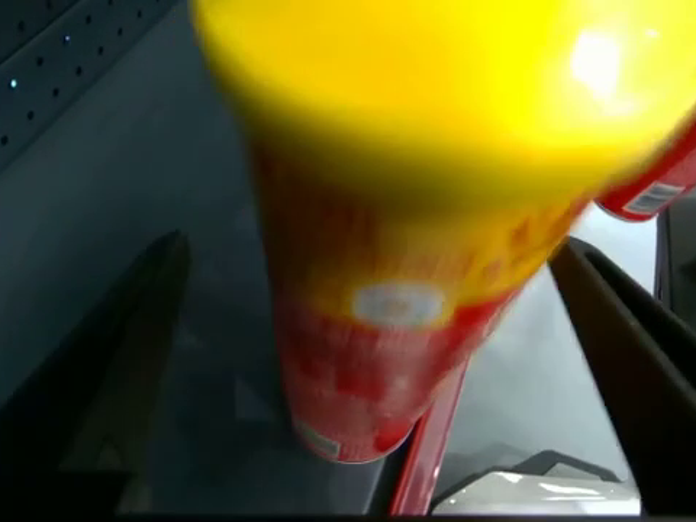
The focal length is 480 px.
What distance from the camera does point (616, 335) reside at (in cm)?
10.0

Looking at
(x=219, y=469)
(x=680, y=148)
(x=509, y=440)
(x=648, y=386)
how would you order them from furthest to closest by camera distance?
(x=509, y=440)
(x=680, y=148)
(x=219, y=469)
(x=648, y=386)

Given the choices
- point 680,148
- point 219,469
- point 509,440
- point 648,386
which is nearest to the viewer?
point 648,386

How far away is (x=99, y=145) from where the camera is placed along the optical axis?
1.051 feet

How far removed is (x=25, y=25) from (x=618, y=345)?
360mm

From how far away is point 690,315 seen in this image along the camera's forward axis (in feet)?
1.289

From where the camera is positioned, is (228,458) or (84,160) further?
(84,160)

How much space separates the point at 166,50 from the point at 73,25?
0.233 feet

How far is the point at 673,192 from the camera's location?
0.339 m

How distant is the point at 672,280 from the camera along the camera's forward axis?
0.415 metres

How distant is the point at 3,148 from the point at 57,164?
0.103 ft

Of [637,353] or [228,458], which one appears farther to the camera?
[228,458]

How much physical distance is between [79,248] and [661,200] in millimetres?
393

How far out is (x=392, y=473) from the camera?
221 mm

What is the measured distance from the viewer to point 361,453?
201 mm

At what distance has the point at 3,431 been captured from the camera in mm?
68

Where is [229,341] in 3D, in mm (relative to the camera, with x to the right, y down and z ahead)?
(-63, 43, 251)

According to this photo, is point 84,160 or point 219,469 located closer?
point 219,469

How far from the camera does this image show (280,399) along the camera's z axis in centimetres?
23.5

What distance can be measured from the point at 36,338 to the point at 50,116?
0.548ft

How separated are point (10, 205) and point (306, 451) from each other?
0.238 m

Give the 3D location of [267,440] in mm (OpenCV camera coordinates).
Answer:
(-39, 86, 225)

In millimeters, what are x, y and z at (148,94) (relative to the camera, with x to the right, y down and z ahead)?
(-148, -123, 350)
